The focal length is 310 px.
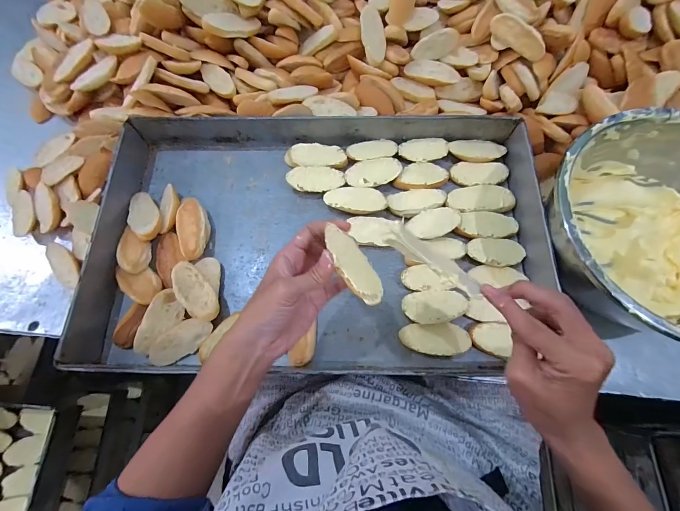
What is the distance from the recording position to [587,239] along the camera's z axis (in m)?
0.468

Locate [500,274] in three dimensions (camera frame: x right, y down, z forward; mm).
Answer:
(227, 26, 445)

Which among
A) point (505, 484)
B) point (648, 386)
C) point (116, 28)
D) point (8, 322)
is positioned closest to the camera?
point (505, 484)

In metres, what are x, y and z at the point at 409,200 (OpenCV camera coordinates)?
(0.106, -0.085, 0.480)

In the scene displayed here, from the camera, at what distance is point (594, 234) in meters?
0.463

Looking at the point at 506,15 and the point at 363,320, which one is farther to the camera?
the point at 506,15

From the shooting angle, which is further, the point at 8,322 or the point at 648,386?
the point at 8,322

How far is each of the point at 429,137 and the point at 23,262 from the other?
65.2 cm

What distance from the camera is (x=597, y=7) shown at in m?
0.480

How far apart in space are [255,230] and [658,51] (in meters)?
0.666

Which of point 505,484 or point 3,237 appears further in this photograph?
point 3,237

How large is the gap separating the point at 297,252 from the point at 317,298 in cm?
5.2

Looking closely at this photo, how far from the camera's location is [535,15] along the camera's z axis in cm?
48.9

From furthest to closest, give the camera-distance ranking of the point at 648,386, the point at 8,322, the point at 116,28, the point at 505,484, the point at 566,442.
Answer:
the point at 116,28
the point at 8,322
the point at 648,386
the point at 505,484
the point at 566,442

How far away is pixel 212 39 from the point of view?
1.635 feet

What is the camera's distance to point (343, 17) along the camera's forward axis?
0.537 metres

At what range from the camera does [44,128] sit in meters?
0.557

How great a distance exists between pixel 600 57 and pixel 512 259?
0.350 metres

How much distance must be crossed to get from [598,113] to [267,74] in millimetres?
512

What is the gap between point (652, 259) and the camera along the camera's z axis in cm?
41.5

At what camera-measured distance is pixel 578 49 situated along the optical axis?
462 mm

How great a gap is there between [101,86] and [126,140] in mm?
136

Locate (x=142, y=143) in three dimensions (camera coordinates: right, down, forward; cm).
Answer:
(-31.8, -17.9, 50.5)
